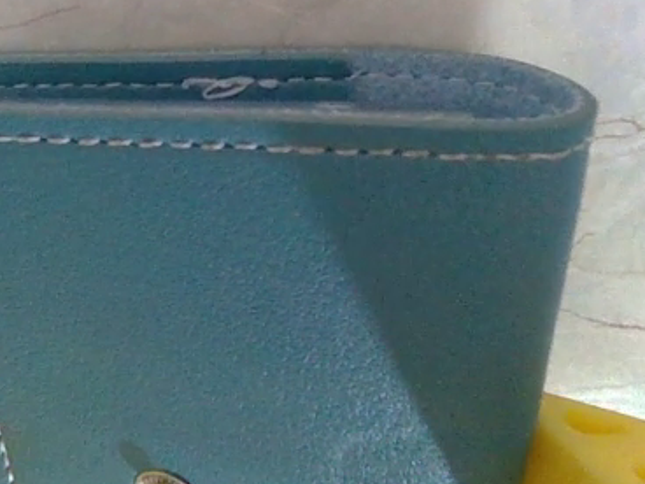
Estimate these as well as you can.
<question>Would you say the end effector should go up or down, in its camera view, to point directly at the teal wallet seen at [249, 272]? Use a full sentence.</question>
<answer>In the wrist camera frame, the gripper points at the teal wallet seen at [249, 272] by going up.</answer>
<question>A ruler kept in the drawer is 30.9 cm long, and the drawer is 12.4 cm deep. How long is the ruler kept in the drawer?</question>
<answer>The ruler is 30.9 cm long.</answer>
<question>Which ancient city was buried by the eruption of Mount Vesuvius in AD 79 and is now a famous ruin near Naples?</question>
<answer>Pompeii</answer>
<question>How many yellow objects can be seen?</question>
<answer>One</answer>
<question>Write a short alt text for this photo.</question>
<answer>Close-up of a blue-green leather item with pale stitching, partly in shadow on a light veined surface.</answer>
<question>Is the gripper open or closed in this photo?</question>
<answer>Can't tell, no gripper is clearly visible</answer>
